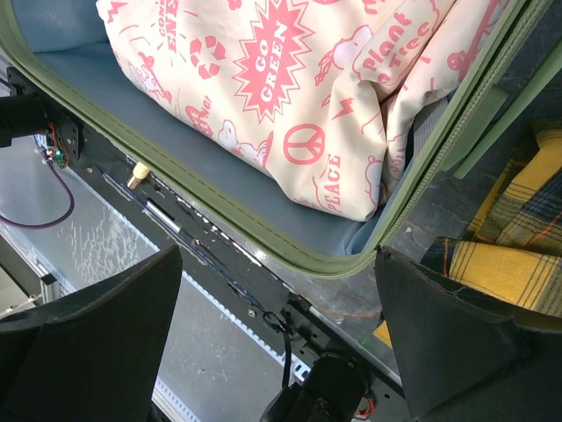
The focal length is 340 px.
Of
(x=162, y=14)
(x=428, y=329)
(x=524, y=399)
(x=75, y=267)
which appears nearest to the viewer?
(x=524, y=399)

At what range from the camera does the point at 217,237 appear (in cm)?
45.0

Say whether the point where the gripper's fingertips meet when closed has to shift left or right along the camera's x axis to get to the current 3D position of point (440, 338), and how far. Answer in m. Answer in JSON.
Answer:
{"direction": "right", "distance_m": 0.043}

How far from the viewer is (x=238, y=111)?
25.1 cm

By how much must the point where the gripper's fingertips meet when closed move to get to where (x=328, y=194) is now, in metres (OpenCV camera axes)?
(0.034, -0.029, 0.082)

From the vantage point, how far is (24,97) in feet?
1.736

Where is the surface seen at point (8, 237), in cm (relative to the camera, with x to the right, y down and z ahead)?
(-75.4, 7.1, 93.7)

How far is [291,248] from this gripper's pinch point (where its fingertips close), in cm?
8.6

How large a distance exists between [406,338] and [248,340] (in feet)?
1.362

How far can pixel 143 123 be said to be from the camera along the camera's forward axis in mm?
302

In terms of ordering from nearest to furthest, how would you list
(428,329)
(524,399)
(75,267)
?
1. (524,399)
2. (428,329)
3. (75,267)

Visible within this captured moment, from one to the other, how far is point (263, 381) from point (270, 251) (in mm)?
358

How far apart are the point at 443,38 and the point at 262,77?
0.404 ft

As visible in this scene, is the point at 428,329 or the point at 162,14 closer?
the point at 428,329

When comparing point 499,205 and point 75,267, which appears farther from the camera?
point 75,267

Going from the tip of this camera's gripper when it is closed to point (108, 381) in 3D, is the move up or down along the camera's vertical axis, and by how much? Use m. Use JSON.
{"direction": "down", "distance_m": 0.026}

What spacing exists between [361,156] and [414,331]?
128 mm

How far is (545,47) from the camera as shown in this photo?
210mm

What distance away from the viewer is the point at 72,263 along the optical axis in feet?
2.451

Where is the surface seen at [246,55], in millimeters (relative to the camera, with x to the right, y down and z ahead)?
(-24, -110, 241)

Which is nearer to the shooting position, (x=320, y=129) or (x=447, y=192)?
(x=320, y=129)

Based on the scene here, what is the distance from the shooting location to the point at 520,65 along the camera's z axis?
220mm

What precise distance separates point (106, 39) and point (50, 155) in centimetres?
31.7

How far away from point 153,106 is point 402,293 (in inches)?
11.54

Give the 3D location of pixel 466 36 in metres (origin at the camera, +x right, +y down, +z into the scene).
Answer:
(0.079, -0.075, 0.145)

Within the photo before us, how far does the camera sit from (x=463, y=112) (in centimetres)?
14.3

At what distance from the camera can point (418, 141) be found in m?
0.197
